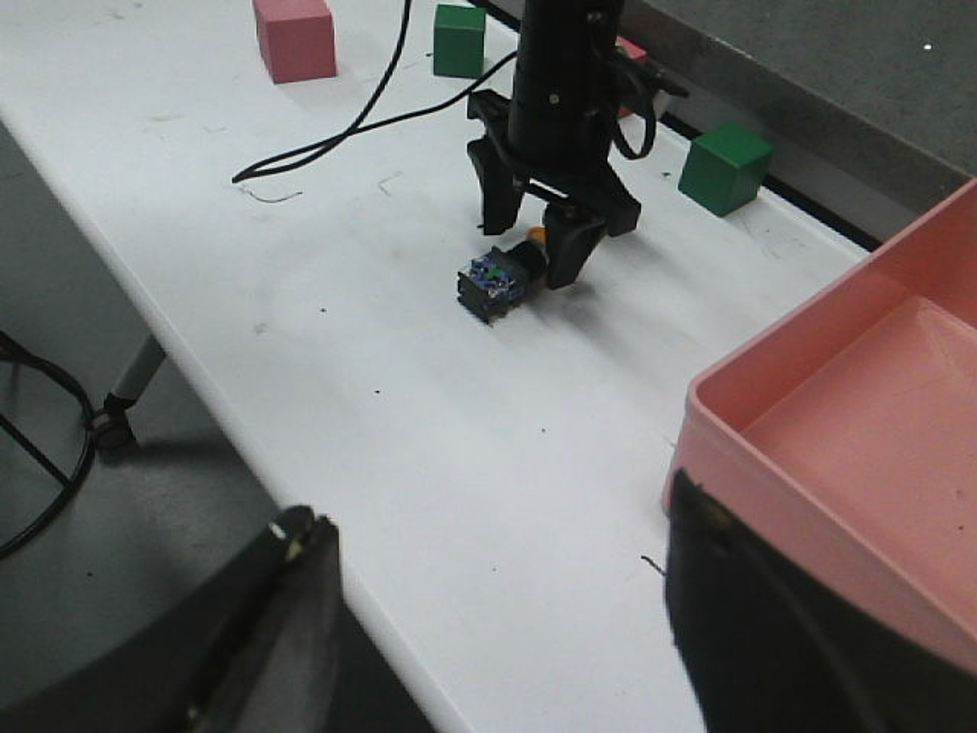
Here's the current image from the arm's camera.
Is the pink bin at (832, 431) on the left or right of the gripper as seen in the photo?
Right.
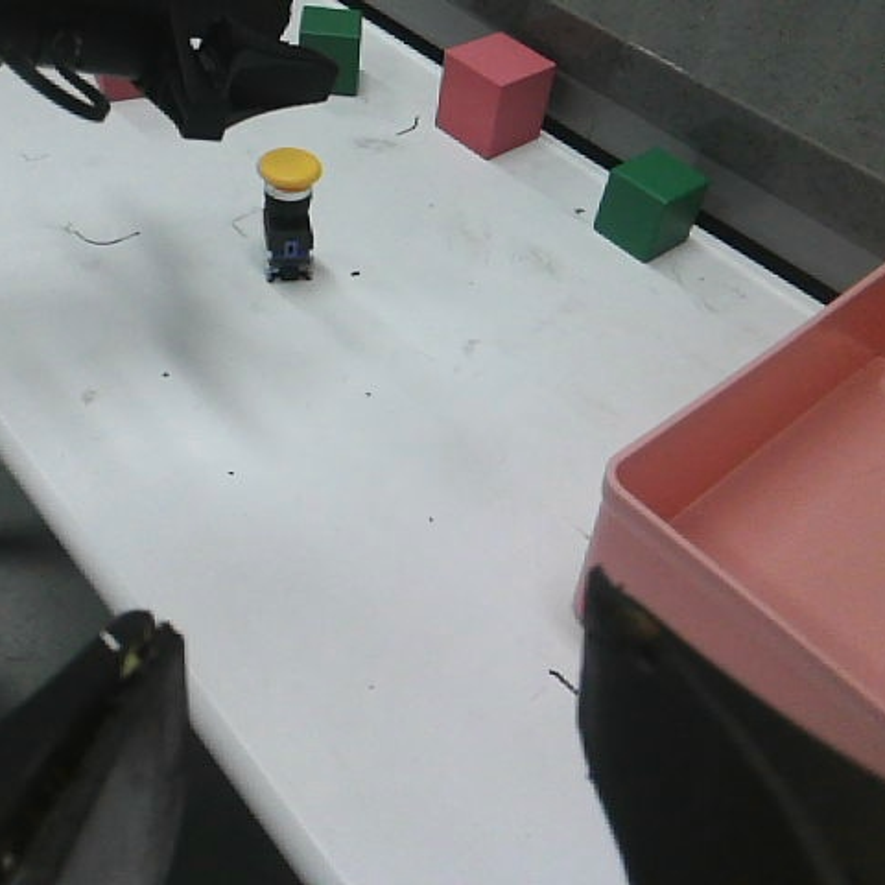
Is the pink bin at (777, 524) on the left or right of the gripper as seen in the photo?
Right.
